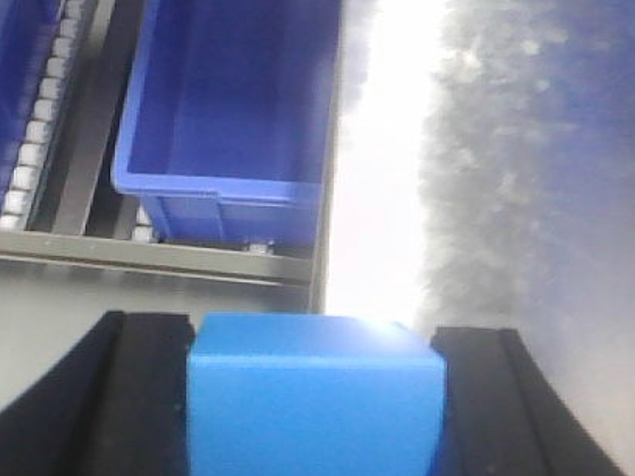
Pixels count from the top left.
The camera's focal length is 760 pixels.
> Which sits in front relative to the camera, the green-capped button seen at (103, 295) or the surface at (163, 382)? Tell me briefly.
I can't see the green-capped button here.
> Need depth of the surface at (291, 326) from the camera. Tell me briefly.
The camera is 4.5 inches from the surface at (291, 326).
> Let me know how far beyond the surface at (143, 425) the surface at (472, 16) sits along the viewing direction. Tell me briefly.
I'd say 10.9 inches.
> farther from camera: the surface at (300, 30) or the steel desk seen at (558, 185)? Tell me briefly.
The surface at (300, 30).
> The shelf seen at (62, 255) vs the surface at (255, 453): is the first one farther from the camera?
yep
